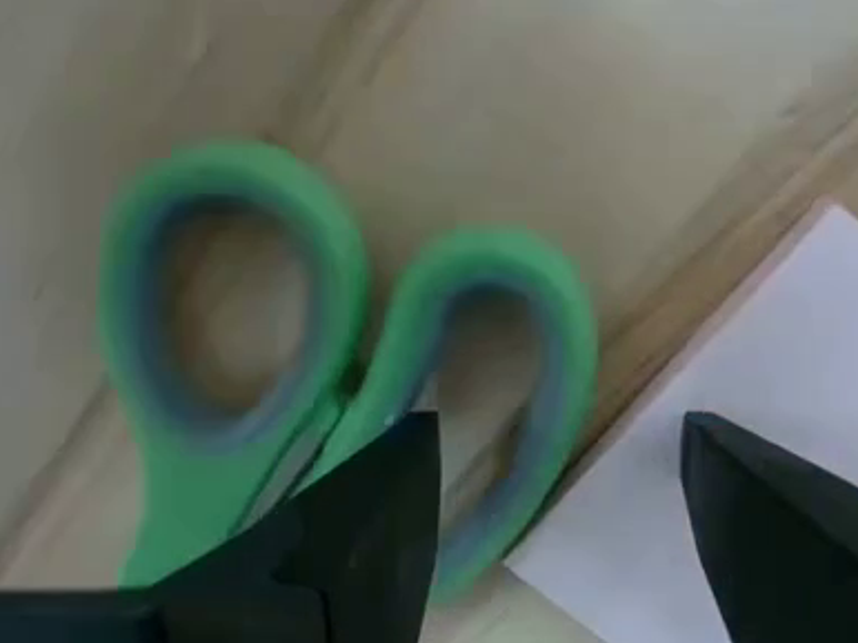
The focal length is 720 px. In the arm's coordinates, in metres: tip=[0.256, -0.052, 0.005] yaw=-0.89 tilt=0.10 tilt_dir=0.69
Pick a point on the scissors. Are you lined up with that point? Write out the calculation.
Scissors: pixel (216, 452)
Where the gripper would land: (555, 400)
Offset right in the picture ≈ -0.063 m
Offset up in the picture ≈ -0.012 m
Picture right, in the arm's axes = (cos(yaw), sin(yaw)) = (cos(-0.89), sin(-0.89)) = (0.629, -0.777)
Picture up, in the arm's axes = (-sin(yaw), cos(yaw)) = (0.777, 0.629)
Move = offset right * picture right + offset up * picture up = -0.063 * (0.629, -0.777) + (-0.012) * (0.777, 0.629) = (-0.049, 0.041) m
New position = tip + move = (0.256, -0.052) + (-0.049, 0.041) = (0.207, -0.011) m
Distance to move = sqrt((-0.049)^2 + 0.041^2) = 0.064 m
Lined up (within 0.02 m)? 0.064 >= 0.02, so no
